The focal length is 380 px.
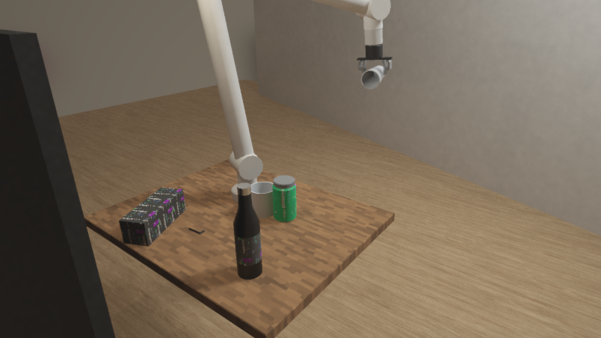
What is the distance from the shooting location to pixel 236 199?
4.074ft

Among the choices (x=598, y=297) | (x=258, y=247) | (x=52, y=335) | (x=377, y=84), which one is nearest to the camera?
(x=52, y=335)

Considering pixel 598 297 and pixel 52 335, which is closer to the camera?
pixel 52 335

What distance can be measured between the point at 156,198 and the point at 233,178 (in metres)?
0.35

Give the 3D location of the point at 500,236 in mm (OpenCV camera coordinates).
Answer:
(1240, 419, 2333)

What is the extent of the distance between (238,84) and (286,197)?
1.182 ft

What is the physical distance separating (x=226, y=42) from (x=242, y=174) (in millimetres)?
397

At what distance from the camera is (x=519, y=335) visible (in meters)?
1.64

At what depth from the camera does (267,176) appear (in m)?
1.44

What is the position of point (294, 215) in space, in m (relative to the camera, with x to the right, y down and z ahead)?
(-0.017, 0.139, 1.140)

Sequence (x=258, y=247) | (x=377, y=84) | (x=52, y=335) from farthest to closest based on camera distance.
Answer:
(x=377, y=84) > (x=258, y=247) > (x=52, y=335)

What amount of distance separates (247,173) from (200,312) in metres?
0.93

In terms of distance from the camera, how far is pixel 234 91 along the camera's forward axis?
110.2 cm

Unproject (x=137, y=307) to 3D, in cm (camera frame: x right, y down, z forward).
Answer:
(-77.3, 65.6, 183.5)

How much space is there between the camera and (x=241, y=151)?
3.886ft

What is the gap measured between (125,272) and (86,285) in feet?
6.06

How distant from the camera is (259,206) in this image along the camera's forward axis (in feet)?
3.75

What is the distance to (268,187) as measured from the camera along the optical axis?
3.949ft

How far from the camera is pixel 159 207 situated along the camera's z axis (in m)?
1.08

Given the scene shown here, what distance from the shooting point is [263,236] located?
106.7 centimetres

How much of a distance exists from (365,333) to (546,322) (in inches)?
32.53

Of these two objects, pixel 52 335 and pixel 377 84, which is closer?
pixel 52 335
